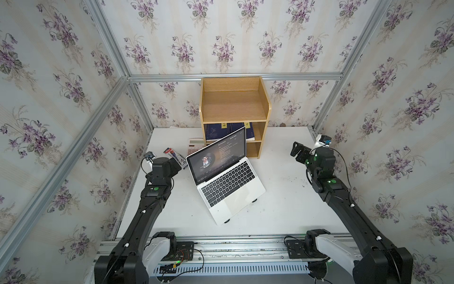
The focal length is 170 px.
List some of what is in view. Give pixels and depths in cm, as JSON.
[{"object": "silver laptop", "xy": [221, 171], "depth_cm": 86.4}, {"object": "wooden shelf unit", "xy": [245, 100], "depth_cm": 91.5}, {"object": "pink white calculator", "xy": [194, 144], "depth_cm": 109.8}]
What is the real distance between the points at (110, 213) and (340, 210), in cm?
97.0
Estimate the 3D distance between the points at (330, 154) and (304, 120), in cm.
72.4
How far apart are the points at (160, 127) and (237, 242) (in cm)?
90.6
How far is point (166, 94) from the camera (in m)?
1.079
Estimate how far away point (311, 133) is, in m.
1.224
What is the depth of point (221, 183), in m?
0.849
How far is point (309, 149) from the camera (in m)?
0.709
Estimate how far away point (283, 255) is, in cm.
74.2
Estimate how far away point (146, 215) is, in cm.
49.5
